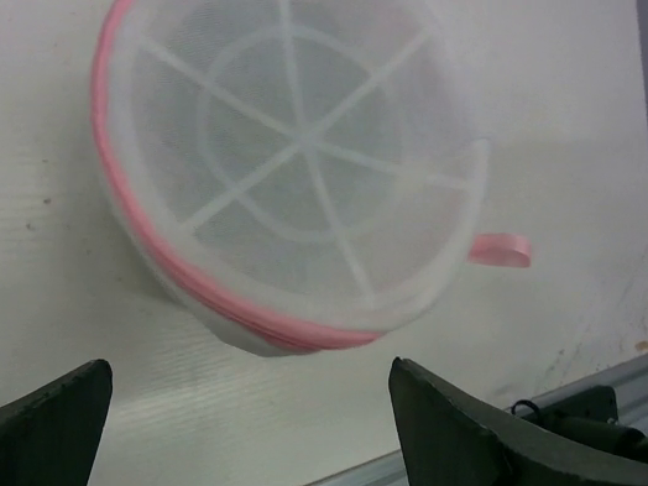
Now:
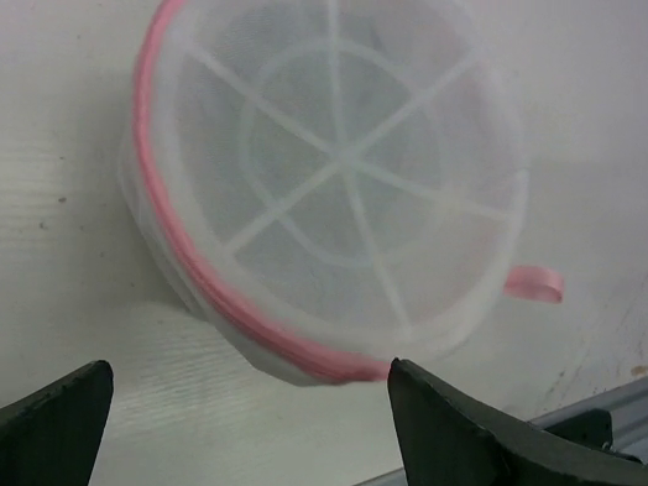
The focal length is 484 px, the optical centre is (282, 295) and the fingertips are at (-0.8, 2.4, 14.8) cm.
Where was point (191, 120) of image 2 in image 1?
[147, 110]
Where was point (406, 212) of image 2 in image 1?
[368, 187]
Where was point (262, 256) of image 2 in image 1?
[222, 234]
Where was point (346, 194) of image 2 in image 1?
[307, 173]
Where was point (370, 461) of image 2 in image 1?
[367, 443]
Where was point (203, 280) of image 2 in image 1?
[162, 257]
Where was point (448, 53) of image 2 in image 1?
[401, 32]
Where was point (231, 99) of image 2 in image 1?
[187, 88]
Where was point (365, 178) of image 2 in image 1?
[325, 157]
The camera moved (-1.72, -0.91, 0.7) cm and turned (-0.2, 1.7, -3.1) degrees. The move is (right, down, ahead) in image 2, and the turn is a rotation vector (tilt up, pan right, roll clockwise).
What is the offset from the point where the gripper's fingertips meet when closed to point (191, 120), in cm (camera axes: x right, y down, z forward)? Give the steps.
Match in image 1: (147, 110)
Lens distortion: small
Without the rotation = (147, 110) rotated by (0.2, -1.7, 3.1) degrees = (142, 99)
Parallax in x = 142 - 191 = -49 px
Pixels from centre = 142 - 282 = -140 px
Depth = (focal length * move right - pixels from centre * move ahead) / parallax = (484 * (-1.72) - (-140) * 0.7) / (-49) = (-832.48 - (-98)) / (-49) = -734.48 / (-49) = 15.0 cm
Right of the camera = (x - centre x) * depth / focal length = (191 - 282) * 15.0 / 484 = -2.8 cm
Down from the camera = (y - centre y) * depth / focal length = (120 - 295) * 15.0 / 484 = -5.4 cm
Offset = (right, down, depth) - fingertips = (-2.8, -5.4, 15.0) - (-0.8, 2.4, 14.8) = (-2.0, -7.8, 0.2) cm
Between the fingers? no
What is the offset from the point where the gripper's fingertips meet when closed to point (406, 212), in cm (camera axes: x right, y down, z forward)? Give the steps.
Match in image 1: (368, 187)
Lens distortion: small
Without the rotation = (368, 187) rotated by (0.2, -1.7, 3.1) degrees = (359, 190)
Parallax in x = 359 - 406 = -47 px
Pixels from centre = 359 - 282 = 77 px
Depth = (focal length * move right - pixels from centre * move ahead) / parallax = (484 * (-1.72) - 77 * 0.7) / (-47) = (-832.48 - 53.9) / (-47) = -886.38 / (-47) = 18.9 cm
Right of the camera = (x - centre x) * depth / focal length = (406 - 282) * 18.9 / 484 = 4.8 cm
Down from the camera = (y - centre y) * depth / focal length = (212 - 295) * 18.9 / 484 = -3.2 cm
Offset = (right, down, depth) - fingertips = (4.8, -3.2, 18.9) - (-0.8, 2.4, 14.8) = (5.6, -5.6, 4.1) cm
Between the fingers? no
